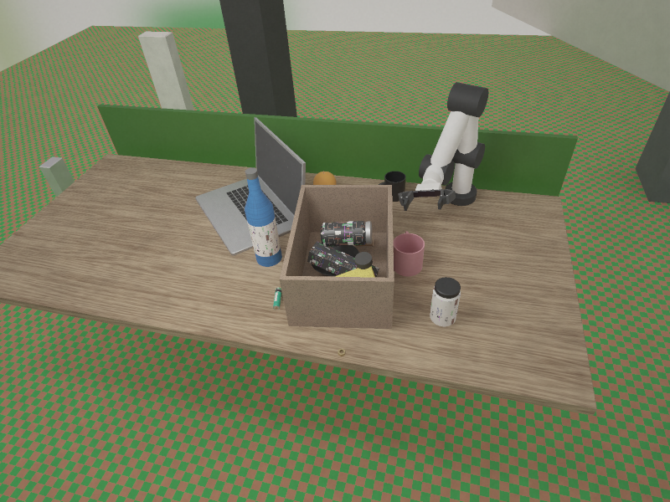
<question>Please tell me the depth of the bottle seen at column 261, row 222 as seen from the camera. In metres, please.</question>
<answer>1.21 m.</answer>
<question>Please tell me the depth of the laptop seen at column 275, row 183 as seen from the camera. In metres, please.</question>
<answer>1.53 m.</answer>
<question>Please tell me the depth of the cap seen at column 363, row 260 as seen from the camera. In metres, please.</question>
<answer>1.16 m.</answer>
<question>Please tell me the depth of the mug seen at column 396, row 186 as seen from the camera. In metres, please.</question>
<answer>1.48 m.</answer>
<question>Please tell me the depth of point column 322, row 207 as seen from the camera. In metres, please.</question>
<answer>1.35 m.</answer>
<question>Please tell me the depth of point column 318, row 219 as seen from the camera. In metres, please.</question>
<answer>1.39 m.</answer>
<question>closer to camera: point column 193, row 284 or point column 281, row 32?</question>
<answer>Point column 193, row 284.</answer>
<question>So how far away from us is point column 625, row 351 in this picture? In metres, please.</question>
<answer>1.92 m.</answer>
